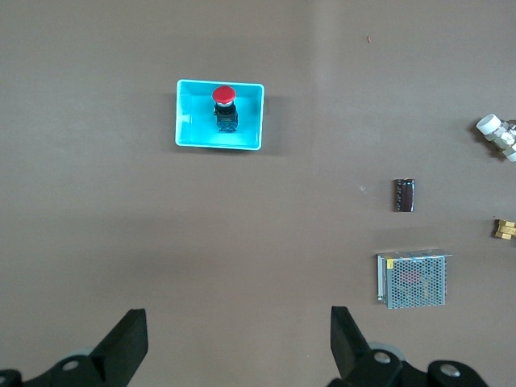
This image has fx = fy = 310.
Determine the axial distance between the fingertips and the red button at (224, 94). Reply in plain English.
The axial distance from the jaws to the red button at (224, 94) is 34.1 centimetres.
quick one: wrist camera frame, up or down for the fingers to point at the red button at (224, 94)
Reply in plain English.
To point right at the red button at (224, 94), the image-frame shift for the gripper is up.
Align with the red button at (224, 94): left or right? Reply in plain English.
Aligning the TCP with the red button at (224, 94) requires a shift to the left.
